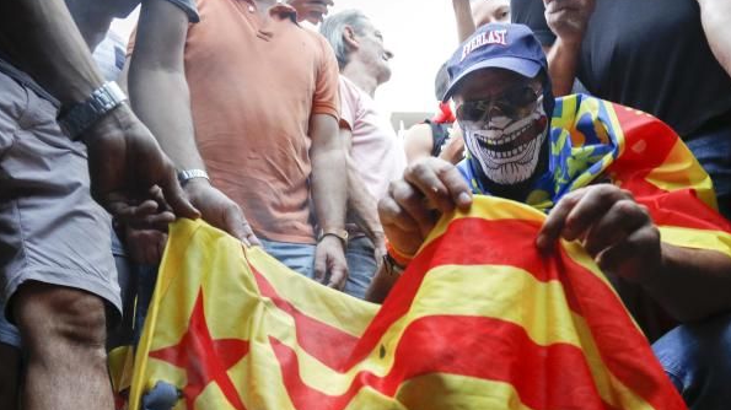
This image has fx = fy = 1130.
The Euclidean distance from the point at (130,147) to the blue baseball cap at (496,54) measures 0.71 m.
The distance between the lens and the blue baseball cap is 2.07 m.
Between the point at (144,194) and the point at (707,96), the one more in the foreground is the point at (144,194).
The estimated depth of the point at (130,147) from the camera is 1.85 m.
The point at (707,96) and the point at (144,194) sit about 1.25 m from each other.
